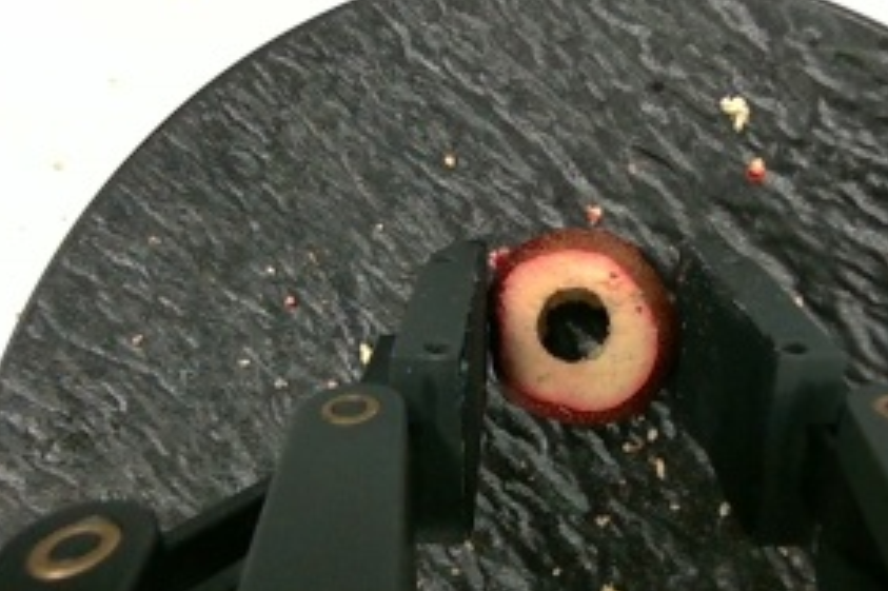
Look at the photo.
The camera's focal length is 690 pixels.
Question: Which of the black plate near (x=545, y=67) and the cored red fruit near (x=554, y=330) is at the greater distance from the camera?
Answer: The black plate.

Question: What's the minimum gripper opening that fits around the cored red fruit near (x=554, y=330), in inches?
Answer: 0.9 inches.

Question: need distance the black plate near (x=545, y=67) to the cored red fruit near (x=554, y=330)
Give it in inches.
Answer: 2.0 inches.

